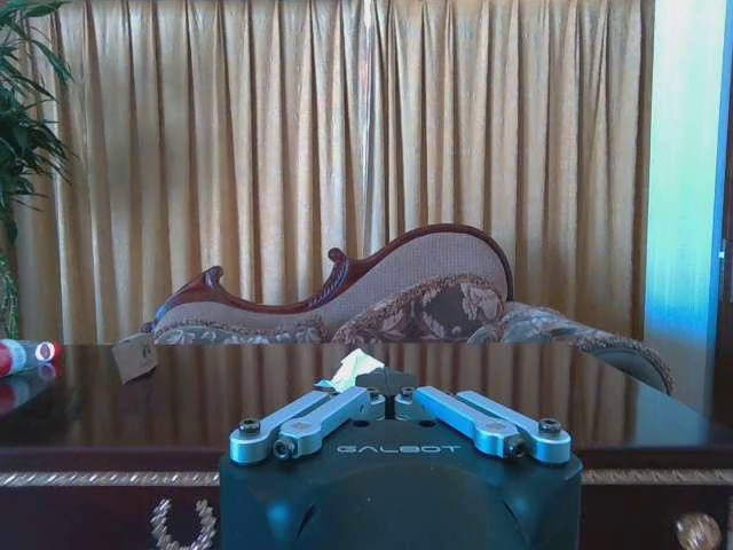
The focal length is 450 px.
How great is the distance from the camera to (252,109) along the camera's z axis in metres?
2.526

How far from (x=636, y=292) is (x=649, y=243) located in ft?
1.600

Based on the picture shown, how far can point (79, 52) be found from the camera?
2473mm

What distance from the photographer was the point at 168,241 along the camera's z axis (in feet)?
8.523

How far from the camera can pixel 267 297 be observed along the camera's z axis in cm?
259.7

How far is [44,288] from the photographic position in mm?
2571

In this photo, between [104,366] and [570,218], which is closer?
[104,366]

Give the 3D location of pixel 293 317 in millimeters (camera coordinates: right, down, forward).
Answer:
(-305, 181, 1991)

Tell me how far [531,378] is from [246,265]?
2.145 m

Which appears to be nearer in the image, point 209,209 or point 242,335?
point 242,335

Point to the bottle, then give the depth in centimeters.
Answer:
[23, 356], 70.8 centimeters

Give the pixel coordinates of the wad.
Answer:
[352,367]

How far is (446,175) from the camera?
2582 mm

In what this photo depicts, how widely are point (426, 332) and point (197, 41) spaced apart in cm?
206.6

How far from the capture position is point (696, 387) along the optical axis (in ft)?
6.112

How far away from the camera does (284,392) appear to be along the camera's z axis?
0.616m

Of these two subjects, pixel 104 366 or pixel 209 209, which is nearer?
pixel 104 366

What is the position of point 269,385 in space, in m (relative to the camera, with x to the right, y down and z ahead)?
(-0.133, 0.155, 0.641)

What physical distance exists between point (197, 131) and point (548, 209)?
2.068 metres
